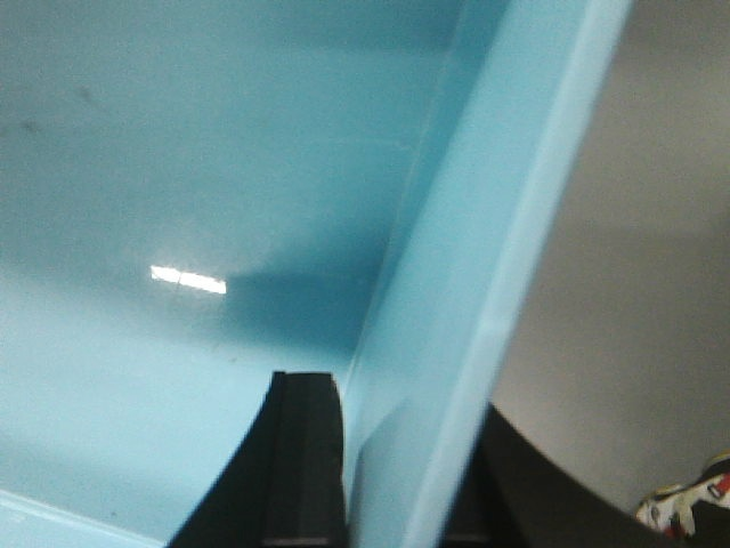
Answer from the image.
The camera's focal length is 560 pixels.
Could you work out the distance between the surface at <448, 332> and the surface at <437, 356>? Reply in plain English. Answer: roughly 4 millimetres
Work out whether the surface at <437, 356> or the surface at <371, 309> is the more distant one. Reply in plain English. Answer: The surface at <371, 309>.
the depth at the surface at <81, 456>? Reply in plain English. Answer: Depth: 178 millimetres.
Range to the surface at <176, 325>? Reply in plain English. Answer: Close to 164 millimetres.
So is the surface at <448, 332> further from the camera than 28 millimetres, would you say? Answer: yes
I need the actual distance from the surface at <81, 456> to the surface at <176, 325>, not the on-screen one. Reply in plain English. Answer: ~57 millimetres
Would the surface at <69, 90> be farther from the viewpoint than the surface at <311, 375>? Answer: yes
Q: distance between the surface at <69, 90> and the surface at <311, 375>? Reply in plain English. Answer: About 103 millimetres.
